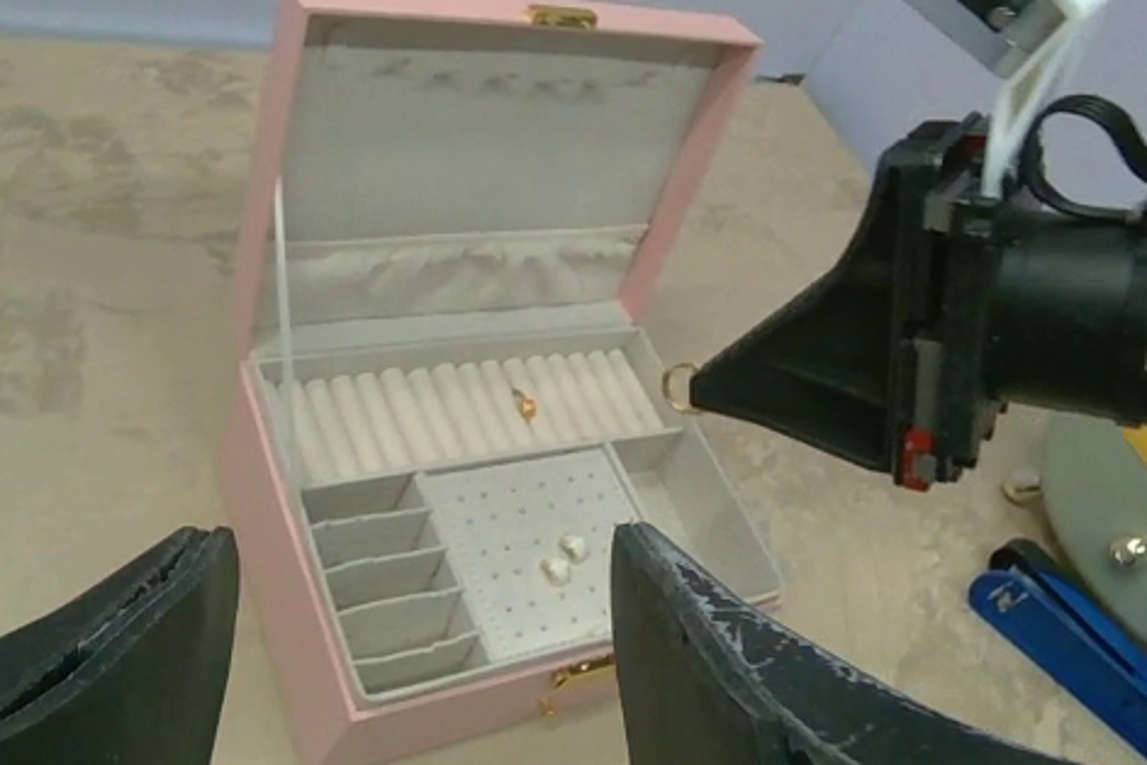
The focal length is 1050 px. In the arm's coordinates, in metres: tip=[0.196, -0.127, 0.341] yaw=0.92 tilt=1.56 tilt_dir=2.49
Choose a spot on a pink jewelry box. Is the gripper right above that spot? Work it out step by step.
Pink jewelry box: at (493, 127)
Spot straight below the gripper: below the image
Gap right in the image ~ 0.065 m
Gap up in the image ~ 0.314 m
Image right, in the arm's axes = (cos(yaw), sin(yaw)) = (cos(0.92), sin(0.92)) = (0.606, 0.796)
Image up, in the arm's axes = (-sin(yaw), cos(yaw)) = (-0.796, 0.606)
Move = gap right * image right + gap up * image up = 0.065 * (0.606, 0.796) + 0.314 * (-0.796, 0.606) = (-0.211, 0.242) m
New position = tip + move = (0.196, -0.127) + (-0.211, 0.242) = (-0.015, 0.115) m
Length of the move = sqrt((-0.211)**2 + 0.242**2) = 0.321 m
Lined up (within 0.02 m)? 0.321 >= 0.02, so no
